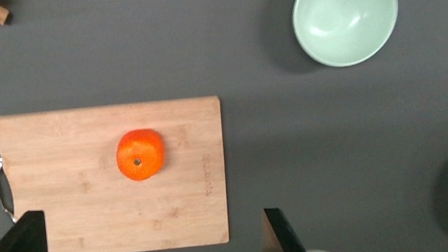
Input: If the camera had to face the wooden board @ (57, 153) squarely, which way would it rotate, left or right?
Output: Left
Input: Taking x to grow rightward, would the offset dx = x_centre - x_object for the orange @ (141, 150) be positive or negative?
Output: Positive
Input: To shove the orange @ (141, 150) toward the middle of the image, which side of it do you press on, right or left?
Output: Left
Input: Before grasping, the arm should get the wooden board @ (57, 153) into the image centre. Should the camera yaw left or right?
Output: Left
